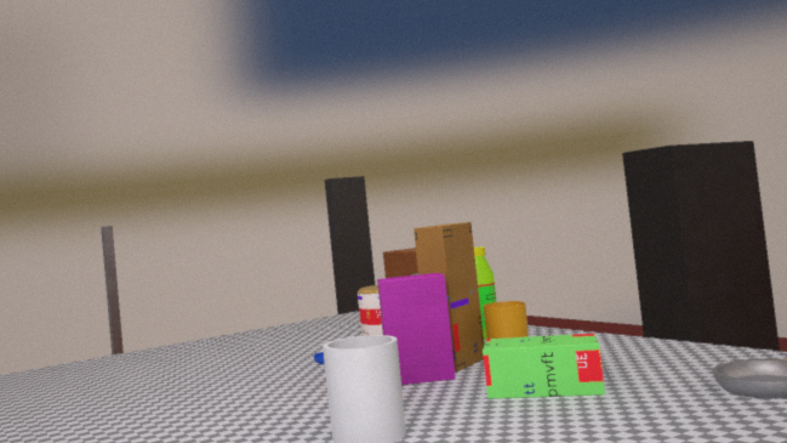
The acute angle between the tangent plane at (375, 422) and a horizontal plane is 89°.
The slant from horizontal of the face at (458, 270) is 90°.
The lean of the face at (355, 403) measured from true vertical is 1°.
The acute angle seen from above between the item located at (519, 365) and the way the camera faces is 79°.
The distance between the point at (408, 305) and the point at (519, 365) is 16.5 cm.
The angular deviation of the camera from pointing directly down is 89°.
